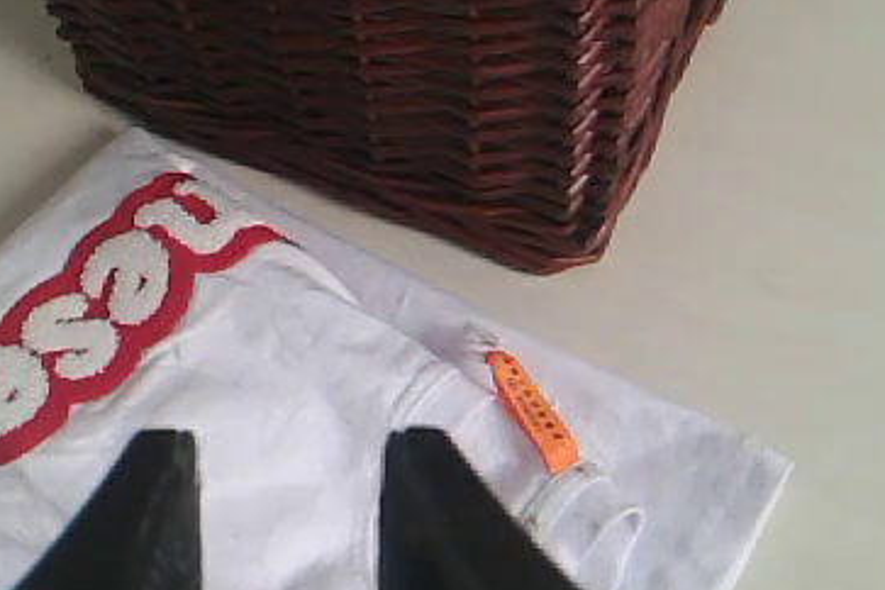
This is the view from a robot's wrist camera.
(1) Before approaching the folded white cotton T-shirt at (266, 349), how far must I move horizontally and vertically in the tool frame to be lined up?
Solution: It's 3 millimetres to the left and 170 millimetres down in the gripper's frame.
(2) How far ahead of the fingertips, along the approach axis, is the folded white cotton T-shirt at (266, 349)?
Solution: Still 352 millimetres.
